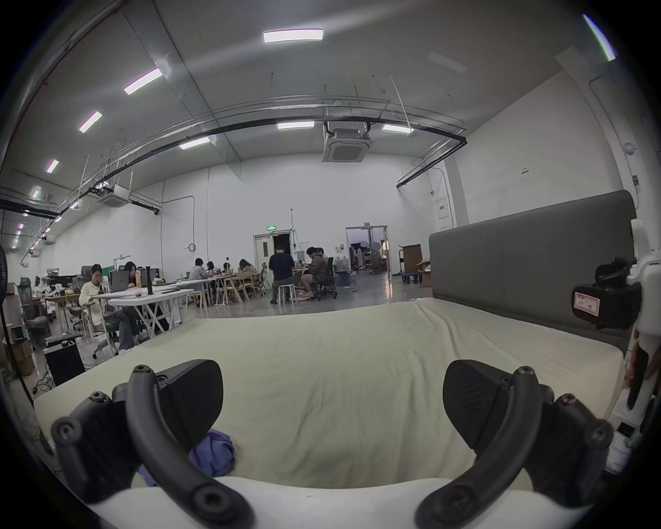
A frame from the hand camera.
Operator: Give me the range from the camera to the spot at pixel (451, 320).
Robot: about 34.5 in
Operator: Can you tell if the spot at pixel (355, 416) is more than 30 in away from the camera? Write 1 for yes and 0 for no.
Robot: 0
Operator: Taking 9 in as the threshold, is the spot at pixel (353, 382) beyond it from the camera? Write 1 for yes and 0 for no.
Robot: 1
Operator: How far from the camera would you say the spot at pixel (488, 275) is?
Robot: about 34.1 in
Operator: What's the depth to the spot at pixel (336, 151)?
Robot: about 155.5 in
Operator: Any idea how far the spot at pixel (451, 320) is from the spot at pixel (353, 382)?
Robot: about 26.3 in
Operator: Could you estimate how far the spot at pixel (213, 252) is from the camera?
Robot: about 264.4 in
